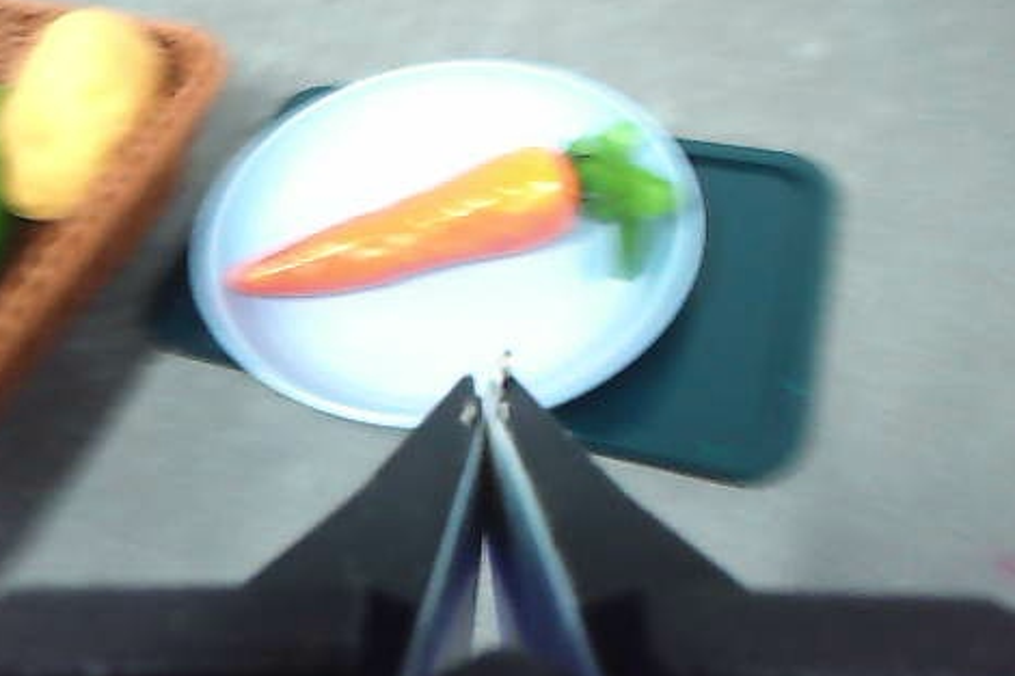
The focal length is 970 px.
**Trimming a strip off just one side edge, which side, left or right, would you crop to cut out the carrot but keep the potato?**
right

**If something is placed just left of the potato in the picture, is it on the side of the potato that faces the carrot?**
no

